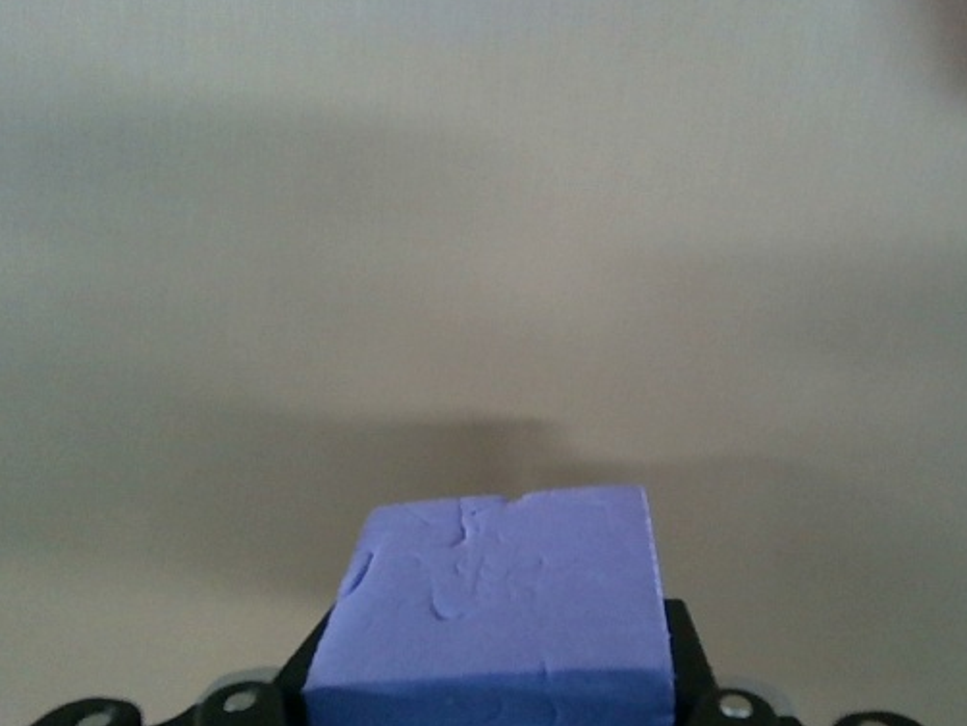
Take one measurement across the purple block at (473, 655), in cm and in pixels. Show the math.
Real size ≈ 5.5 cm
Endpoints: (316, 655), (669, 655)
Size in pixels = 669 - 316 = 353 px
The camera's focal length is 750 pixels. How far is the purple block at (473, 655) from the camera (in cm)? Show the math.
Depth = focal length * real size / size in pixels = 750 * 5.5 / 353 = 11.7 cm
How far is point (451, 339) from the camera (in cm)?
20.7
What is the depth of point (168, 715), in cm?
25.6
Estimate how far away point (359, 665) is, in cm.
11.3
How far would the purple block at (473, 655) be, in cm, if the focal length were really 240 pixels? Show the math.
Depth = focal length * real size / size in pixels = 240 * 5.5 / 353 = 3.7 cm
